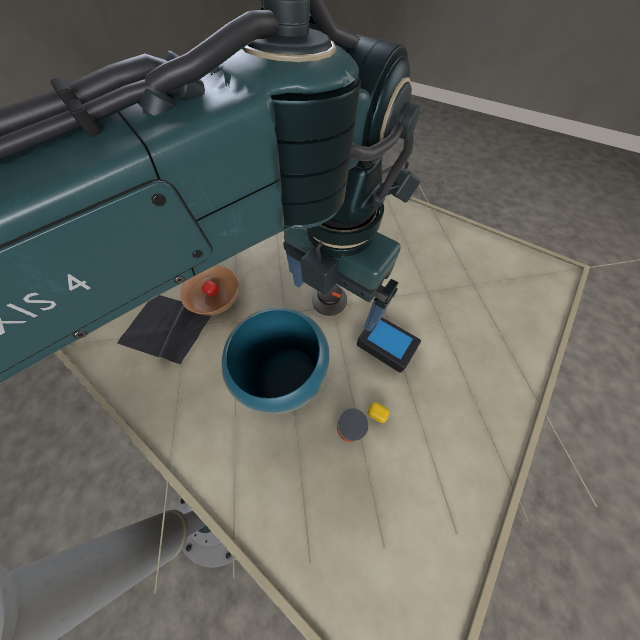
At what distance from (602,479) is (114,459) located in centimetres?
222.9

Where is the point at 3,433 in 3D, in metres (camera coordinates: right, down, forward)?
(-1.609, 0.577, 1.249)

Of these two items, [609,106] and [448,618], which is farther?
[609,106]

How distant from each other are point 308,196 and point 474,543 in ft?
2.125

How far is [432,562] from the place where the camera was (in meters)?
0.443

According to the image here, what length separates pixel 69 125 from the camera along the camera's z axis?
0.073 m

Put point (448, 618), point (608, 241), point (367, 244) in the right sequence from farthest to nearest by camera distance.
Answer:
point (608, 241) → point (448, 618) → point (367, 244)

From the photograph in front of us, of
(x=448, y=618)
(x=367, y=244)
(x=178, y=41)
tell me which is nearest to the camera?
(x=367, y=244)

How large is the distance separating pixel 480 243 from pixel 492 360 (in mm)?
400

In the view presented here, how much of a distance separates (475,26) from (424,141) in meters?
1.238

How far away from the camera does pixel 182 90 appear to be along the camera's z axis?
0.078 m

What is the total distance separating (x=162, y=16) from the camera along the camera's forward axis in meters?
2.615

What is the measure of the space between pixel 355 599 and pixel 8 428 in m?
1.859

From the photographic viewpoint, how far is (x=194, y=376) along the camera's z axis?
2.024ft

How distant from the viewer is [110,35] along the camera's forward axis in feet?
7.863

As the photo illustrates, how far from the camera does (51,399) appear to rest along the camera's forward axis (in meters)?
1.322

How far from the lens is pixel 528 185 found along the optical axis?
2011mm

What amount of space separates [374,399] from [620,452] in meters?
1.425

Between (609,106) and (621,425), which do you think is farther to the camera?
(609,106)

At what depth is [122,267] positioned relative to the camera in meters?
0.088

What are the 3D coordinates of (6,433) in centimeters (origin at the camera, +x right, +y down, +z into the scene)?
(-159.3, 57.7, 124.9)

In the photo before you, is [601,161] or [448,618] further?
[601,161]

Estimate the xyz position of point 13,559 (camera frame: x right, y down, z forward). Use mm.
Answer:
(-1270, 993, 1018)
